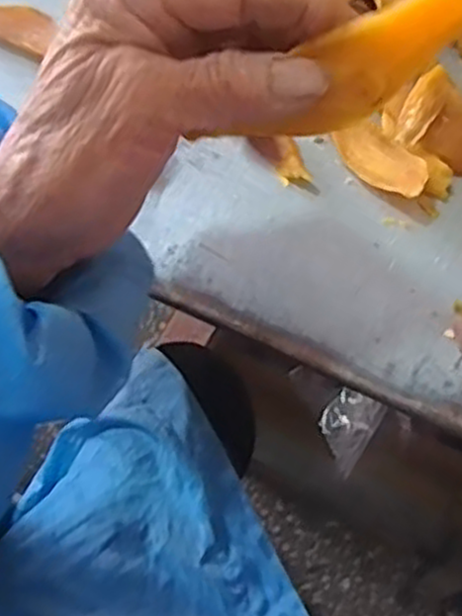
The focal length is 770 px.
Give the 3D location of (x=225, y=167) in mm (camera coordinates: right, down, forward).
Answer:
(-2, -68, 372)

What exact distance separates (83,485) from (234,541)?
4.49 inches

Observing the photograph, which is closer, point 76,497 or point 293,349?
point 293,349

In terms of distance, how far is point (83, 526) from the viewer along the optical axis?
1.711ft

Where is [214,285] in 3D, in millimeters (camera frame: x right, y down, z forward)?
(-7, -10, 345)

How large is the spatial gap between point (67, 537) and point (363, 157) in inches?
12.64

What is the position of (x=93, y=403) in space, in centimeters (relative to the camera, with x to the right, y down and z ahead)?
(-4.9, 3.4, 28.1)

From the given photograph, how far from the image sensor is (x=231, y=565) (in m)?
0.511

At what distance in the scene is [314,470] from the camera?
0.795 m

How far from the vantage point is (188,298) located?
1.116ft

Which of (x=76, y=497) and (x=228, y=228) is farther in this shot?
(x=76, y=497)

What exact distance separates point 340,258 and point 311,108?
11.3 cm

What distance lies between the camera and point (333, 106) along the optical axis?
24.7 centimetres

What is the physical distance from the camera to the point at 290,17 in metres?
0.232

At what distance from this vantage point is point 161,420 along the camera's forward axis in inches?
22.69

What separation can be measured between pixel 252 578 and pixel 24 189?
13.98 inches

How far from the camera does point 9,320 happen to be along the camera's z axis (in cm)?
23.3

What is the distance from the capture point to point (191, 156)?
14.74 inches

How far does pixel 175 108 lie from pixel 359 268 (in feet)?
0.474

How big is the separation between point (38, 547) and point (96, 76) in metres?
0.379
